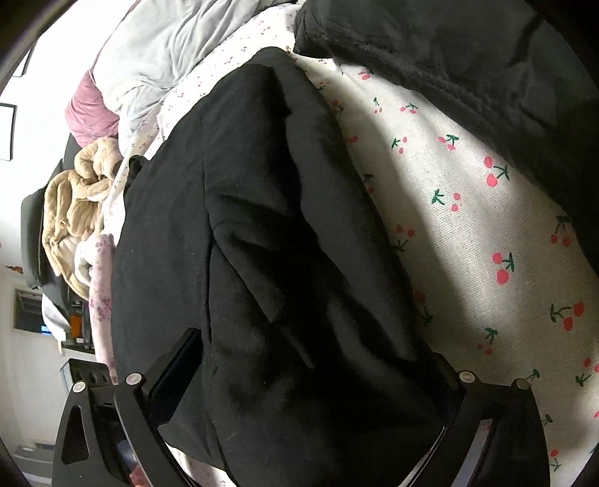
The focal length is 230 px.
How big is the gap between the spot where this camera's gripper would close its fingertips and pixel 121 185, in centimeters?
61.1

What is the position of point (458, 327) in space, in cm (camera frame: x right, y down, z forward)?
(7.0, 3.0, 8.2)

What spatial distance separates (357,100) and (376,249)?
0.391 feet

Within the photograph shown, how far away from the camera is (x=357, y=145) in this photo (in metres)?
0.128

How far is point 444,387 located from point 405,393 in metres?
0.017

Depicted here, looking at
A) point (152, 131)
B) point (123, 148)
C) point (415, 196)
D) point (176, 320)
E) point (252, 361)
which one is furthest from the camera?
point (123, 148)

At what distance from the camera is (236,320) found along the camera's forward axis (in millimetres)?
86

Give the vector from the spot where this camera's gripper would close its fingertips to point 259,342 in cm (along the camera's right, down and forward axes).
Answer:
(-1.6, -0.7, -5.0)

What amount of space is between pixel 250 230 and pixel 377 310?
61 millimetres

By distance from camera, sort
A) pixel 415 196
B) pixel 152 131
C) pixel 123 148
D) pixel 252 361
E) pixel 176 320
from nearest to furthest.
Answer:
1. pixel 252 361
2. pixel 415 196
3. pixel 176 320
4. pixel 152 131
5. pixel 123 148

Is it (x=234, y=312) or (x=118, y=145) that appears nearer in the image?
(x=234, y=312)

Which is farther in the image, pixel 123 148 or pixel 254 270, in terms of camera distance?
pixel 123 148

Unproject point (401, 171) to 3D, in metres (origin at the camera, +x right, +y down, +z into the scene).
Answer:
(0.053, -0.047, 0.107)

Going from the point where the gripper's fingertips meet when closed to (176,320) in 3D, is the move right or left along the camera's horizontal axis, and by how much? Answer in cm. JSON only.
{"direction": "left", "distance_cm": 8.4}

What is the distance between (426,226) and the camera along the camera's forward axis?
0.096 metres

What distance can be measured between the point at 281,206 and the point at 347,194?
0.030m

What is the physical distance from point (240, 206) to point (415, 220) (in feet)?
0.275

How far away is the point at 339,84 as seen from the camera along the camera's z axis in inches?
5.73

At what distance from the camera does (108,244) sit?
1.666 feet

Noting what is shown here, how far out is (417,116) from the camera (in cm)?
10.1

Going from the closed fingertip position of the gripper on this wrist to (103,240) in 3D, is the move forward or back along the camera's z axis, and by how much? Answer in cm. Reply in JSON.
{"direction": "forward", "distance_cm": 36.7}

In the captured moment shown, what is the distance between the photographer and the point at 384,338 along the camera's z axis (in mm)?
79

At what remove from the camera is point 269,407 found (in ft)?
0.214

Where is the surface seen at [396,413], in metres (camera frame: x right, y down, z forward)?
(0.035, 0.055, 0.065)

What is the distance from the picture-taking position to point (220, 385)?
0.242 feet

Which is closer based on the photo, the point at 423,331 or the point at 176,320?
the point at 423,331

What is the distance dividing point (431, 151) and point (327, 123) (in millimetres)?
58
